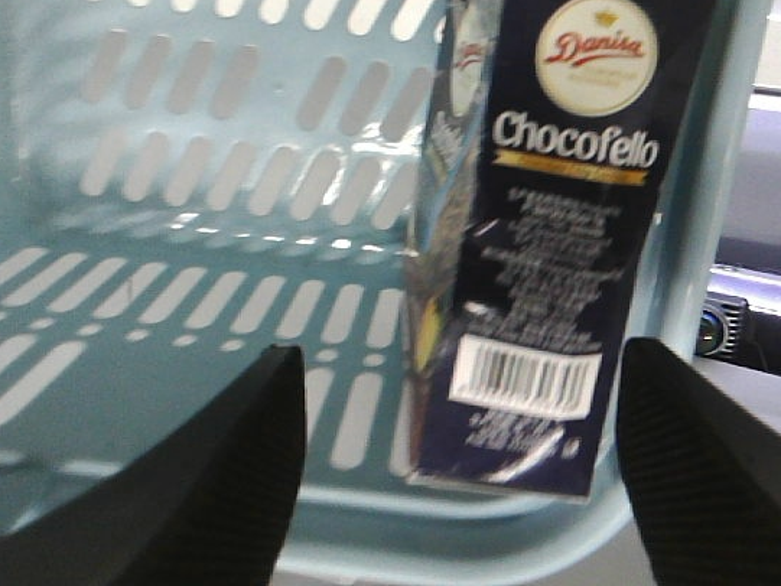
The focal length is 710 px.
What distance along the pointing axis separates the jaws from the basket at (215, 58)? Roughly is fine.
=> I'd say 19 centimeters.
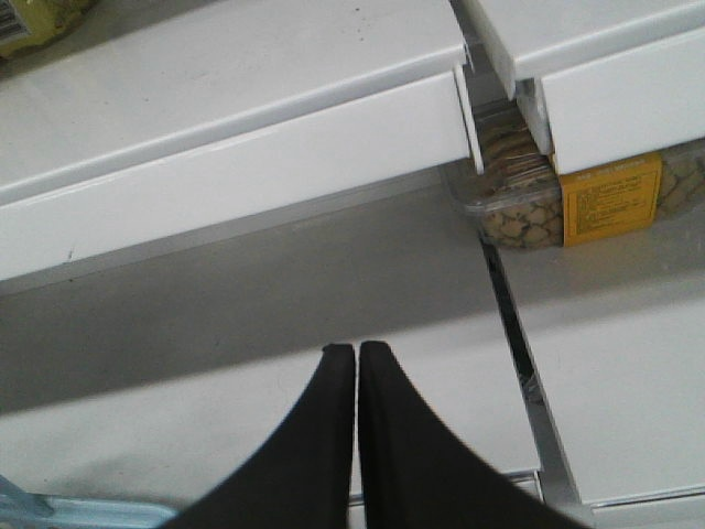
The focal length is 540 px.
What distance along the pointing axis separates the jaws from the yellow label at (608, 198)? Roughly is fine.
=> I'd say 32 centimeters.
